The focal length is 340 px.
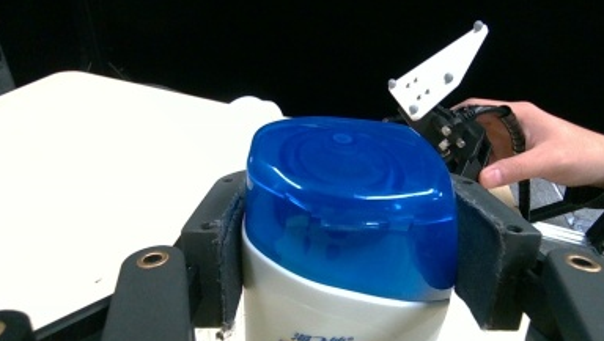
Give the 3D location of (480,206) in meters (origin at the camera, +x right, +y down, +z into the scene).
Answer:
(0.042, 0.009, 0.079)

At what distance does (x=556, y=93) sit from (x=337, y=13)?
73.0cm

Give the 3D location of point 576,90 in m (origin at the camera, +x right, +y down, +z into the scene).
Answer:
(0.855, -0.250, 1.028)

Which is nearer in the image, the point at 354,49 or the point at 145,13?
the point at 354,49

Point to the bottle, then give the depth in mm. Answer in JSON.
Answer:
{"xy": [349, 197], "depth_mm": 68}

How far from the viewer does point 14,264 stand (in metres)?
0.24

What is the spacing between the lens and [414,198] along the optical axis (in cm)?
7.0

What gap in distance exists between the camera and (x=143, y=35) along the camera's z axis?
1225 millimetres

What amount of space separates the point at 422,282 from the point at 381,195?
23 mm

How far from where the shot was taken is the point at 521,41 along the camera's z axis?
975mm

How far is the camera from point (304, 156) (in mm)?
80

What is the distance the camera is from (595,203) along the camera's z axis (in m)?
0.30

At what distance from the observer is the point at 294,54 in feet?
3.73

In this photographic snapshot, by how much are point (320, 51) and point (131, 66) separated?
2.418 ft

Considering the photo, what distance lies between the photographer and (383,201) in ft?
0.22

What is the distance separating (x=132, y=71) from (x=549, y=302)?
1.50 m

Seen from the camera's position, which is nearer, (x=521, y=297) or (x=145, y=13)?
(x=521, y=297)
